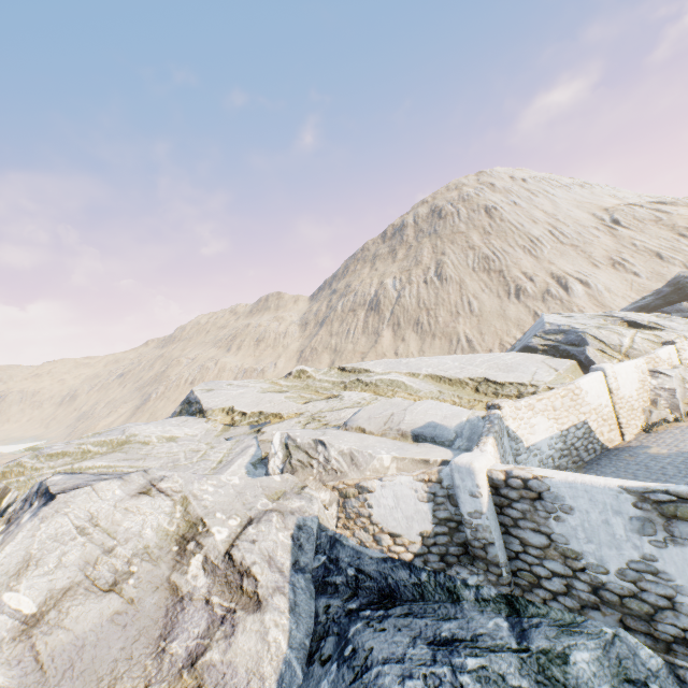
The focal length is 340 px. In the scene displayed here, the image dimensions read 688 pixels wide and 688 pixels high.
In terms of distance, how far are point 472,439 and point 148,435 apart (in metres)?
12.1

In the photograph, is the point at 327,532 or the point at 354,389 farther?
the point at 354,389

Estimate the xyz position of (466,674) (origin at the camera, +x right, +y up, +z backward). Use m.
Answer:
(1.48, -4.00, -4.16)

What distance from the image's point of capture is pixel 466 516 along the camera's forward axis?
276 inches

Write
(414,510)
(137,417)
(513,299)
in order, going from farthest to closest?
(137,417) → (513,299) → (414,510)

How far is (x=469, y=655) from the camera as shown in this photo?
14.3 ft

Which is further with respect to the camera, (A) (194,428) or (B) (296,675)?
(A) (194,428)

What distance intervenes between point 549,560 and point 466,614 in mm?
2169

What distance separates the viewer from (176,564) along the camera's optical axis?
19.2 feet

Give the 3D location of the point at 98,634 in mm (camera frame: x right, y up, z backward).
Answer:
(-3467, -4104, -4855)

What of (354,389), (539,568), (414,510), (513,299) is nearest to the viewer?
(539,568)

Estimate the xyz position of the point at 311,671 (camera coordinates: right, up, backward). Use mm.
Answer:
(-447, -4464, -4691)

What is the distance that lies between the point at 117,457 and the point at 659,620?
1494 cm

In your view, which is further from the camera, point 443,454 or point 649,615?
point 443,454

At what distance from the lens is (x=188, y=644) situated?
5000 mm

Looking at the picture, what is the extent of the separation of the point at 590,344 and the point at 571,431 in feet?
27.6

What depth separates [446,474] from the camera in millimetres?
7289

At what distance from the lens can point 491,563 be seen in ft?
22.0

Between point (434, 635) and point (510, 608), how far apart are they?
4.04 feet

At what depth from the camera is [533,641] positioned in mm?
4508

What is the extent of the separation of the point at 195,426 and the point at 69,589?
32.9 feet

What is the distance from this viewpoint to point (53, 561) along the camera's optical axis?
5234mm

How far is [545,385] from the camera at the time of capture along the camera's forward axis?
16.4 meters
